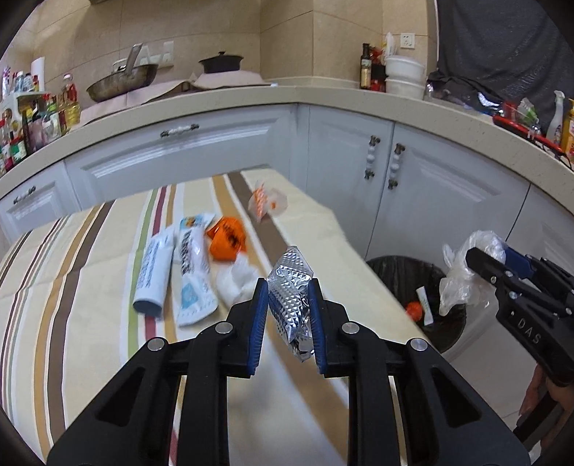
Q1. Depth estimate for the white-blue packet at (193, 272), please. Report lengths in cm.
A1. 18.8 cm

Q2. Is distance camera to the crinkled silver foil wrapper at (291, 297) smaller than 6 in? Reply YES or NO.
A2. YES

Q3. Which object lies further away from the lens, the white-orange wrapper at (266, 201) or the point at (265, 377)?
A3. the white-orange wrapper at (266, 201)

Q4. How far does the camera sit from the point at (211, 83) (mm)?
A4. 592 mm

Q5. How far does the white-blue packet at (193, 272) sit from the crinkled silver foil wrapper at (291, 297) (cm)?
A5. 11.3 cm

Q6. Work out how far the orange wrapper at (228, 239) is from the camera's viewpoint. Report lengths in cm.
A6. 22.9 cm

